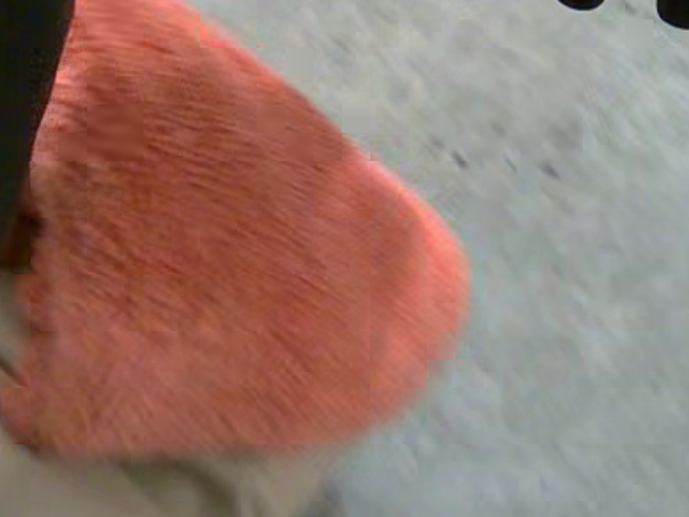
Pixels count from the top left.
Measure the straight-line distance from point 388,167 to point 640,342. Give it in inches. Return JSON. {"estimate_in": 10.0}
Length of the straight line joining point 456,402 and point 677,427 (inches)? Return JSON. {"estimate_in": 7.3}
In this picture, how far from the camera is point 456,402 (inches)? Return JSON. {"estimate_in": 23.2}
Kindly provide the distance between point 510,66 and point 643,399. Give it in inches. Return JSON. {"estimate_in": 11.7}
